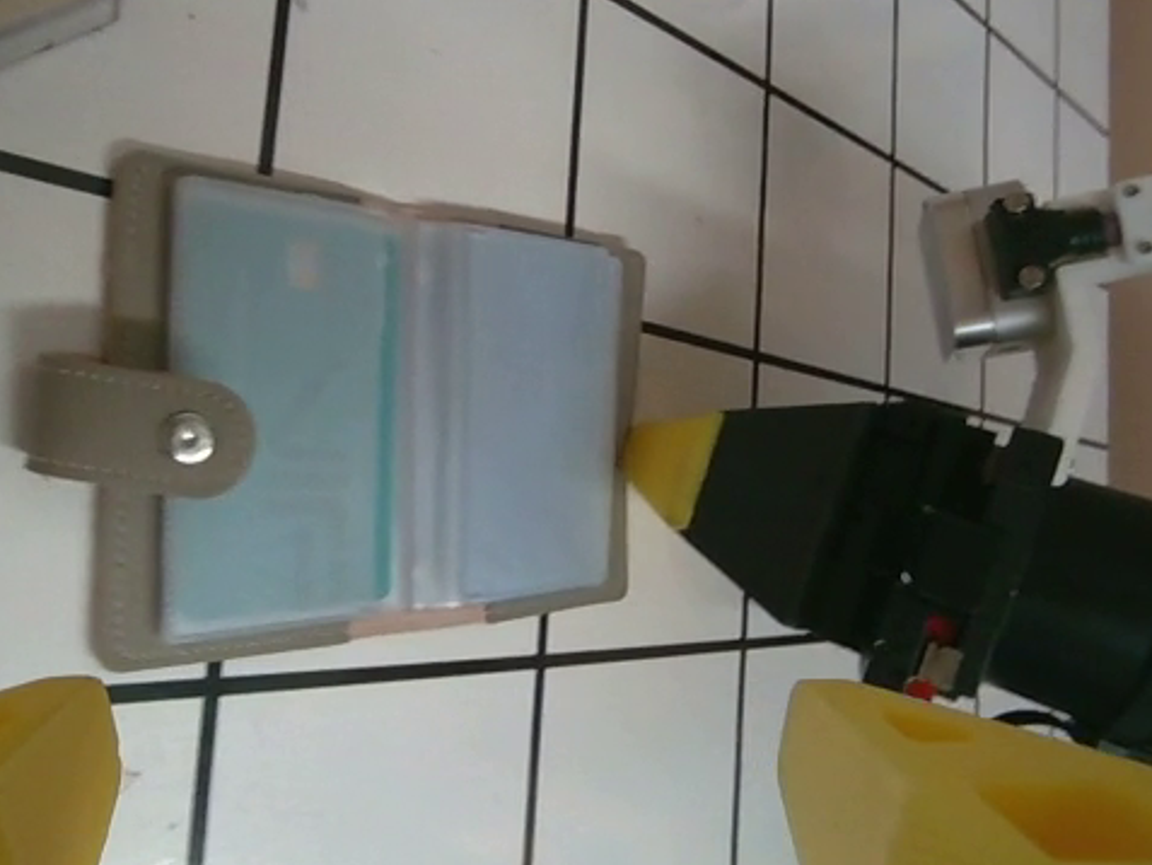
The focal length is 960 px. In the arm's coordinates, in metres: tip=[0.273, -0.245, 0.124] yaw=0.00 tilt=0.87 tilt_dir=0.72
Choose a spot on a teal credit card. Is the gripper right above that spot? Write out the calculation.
Teal credit card: at (283, 395)
Where the gripper would land: (40, 588)
Error right in the picture: about 0.048 m
Error up in the picture: about 0.037 m
Picture right, in the arm's axes = (cos(yaw), sin(yaw)) = (cos(0.00), sin(0.00)) = (1.000, 0.000)
Picture up, in the arm's axes = (-sin(yaw), cos(yaw)) = (0.000, 1.000)
Move = error right * picture right + error up * picture up = 0.048 * (1.000, 0.000) + 0.037 * (0.000, 1.000) = (0.048, 0.037) m
Goal = tip + move = (0.273, -0.245) + (0.048, 0.037) = (0.321, -0.208) m
Length of the move = sqrt(0.048^2 + 0.037^2) = 0.061 m
Lined up (within 0.02 m)? 0.061 >= 0.02, so no
